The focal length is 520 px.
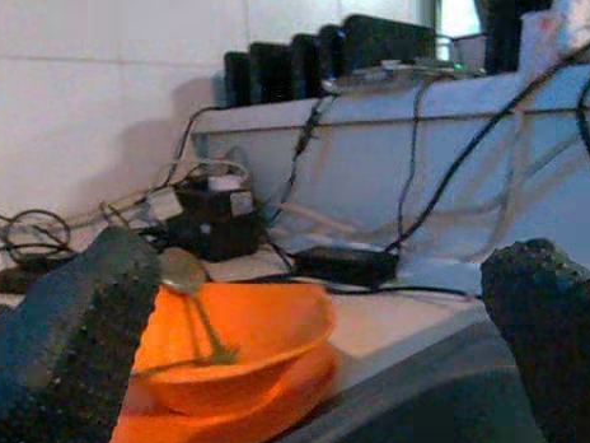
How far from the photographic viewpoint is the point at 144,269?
0.093 metres

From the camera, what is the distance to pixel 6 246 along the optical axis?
2.481ft

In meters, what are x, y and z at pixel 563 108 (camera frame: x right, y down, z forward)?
(0.232, -0.097, 0.437)

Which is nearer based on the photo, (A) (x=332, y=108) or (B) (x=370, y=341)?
(B) (x=370, y=341)

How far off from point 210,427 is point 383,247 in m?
0.351

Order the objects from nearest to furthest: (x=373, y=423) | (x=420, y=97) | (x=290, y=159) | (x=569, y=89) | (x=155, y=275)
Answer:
(x=155, y=275), (x=373, y=423), (x=569, y=89), (x=420, y=97), (x=290, y=159)

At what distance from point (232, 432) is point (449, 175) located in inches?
11.58

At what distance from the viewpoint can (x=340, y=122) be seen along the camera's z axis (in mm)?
655

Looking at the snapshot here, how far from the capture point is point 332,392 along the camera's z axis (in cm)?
38.5

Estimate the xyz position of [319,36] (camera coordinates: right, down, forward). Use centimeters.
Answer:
(3.7, -27.6, 75.4)

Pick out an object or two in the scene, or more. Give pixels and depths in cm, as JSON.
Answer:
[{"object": "bowl", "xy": [229, 330], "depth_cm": 44.0}]

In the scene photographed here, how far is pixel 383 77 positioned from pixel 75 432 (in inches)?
20.73

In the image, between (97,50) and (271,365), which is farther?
(97,50)

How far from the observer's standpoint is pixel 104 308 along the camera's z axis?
0.075 metres

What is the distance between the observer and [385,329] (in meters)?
0.496

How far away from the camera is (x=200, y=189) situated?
2.650 feet

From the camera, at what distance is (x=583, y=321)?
74mm

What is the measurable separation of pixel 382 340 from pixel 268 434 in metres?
0.186
